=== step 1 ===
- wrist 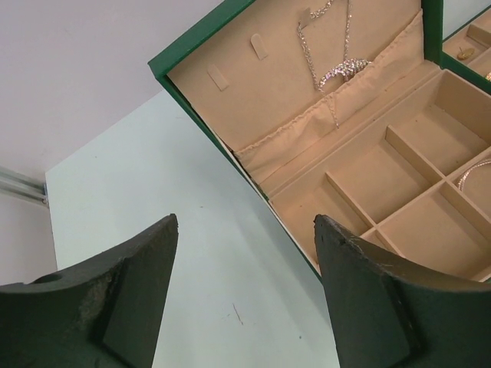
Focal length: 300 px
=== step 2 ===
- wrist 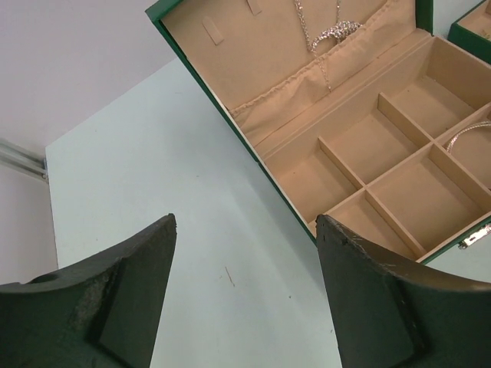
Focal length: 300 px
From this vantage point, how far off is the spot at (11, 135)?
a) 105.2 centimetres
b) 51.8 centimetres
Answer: b)
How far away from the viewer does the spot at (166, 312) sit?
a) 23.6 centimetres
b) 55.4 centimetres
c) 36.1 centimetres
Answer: c)
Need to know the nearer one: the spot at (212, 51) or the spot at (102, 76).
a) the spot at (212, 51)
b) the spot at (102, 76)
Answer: a)
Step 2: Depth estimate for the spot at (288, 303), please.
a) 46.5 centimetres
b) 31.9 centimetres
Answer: b)
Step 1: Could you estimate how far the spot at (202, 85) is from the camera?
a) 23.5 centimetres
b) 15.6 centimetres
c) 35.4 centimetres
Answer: a)
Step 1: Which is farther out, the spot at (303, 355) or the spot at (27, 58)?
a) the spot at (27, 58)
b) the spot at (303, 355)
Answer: a)
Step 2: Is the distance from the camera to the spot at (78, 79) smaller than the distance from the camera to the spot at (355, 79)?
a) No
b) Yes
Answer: a)
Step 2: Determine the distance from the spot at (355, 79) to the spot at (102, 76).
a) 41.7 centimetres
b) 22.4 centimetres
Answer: a)
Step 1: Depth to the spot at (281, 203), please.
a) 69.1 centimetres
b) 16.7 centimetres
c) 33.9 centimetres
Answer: c)
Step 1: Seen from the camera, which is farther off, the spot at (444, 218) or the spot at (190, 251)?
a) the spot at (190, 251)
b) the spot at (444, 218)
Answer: a)
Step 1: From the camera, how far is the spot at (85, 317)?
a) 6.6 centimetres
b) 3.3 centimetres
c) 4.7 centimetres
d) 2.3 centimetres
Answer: a)
